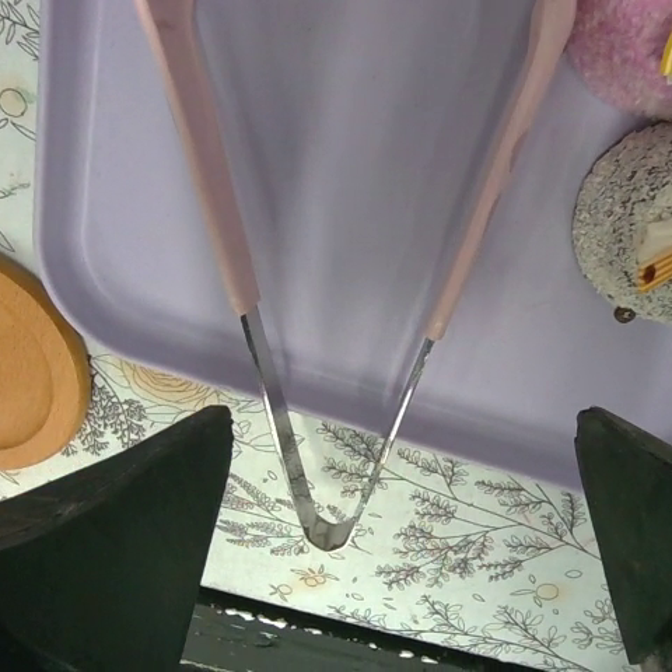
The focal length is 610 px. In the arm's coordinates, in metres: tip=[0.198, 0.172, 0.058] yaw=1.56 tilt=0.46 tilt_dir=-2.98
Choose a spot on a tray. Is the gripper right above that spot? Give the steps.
Tray: at (364, 83)
Spot straight below the gripper: (418, 334)
Offset right in the picture ≈ -0.015 m
Offset up in the picture ≈ 0.076 m
Picture right, in the arm's axes = (cos(yaw), sin(yaw)) = (cos(1.56), sin(1.56)) = (0.011, 1.000)
Picture up, in the arm's axes = (-sin(yaw), cos(yaw)) = (-1.000, 0.011)
Move = offset right · picture right + offset up · picture up = -0.015 · (0.011, 1.000) + 0.076 · (-1.000, 0.011) = (-0.076, -0.014) m
New position = tip + move = (0.198, 0.172) + (-0.076, -0.014) = (0.122, 0.158) m
Length of the move = √((-0.076)² + (-0.014)²) = 0.077 m
Lined up (within 0.02 m)? 0.077 ≥ 0.02, so no
